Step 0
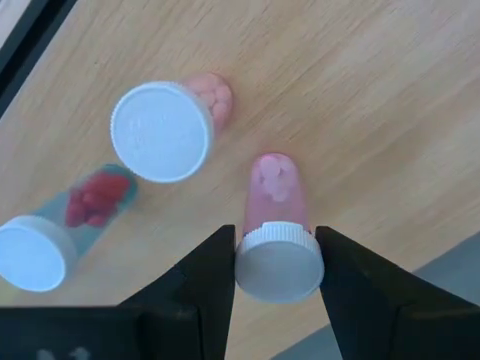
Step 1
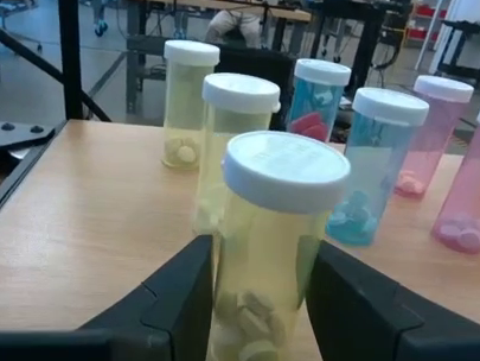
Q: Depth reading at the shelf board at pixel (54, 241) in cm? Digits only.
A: 14.1
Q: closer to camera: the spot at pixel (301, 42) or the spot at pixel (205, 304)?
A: spot at pixel (205, 304)
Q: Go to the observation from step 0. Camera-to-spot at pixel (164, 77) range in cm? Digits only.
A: 14.1
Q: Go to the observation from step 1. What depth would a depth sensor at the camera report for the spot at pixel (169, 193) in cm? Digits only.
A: 18.4
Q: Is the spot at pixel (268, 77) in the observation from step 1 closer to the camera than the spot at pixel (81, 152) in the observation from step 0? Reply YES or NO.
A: NO
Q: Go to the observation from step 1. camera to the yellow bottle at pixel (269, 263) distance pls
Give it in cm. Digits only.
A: 8.9
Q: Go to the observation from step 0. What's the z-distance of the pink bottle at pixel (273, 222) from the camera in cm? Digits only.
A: 9.4
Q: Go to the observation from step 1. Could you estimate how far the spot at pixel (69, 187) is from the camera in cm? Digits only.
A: 17.4
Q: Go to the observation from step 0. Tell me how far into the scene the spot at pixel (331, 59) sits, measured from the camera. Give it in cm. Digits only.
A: 13.1
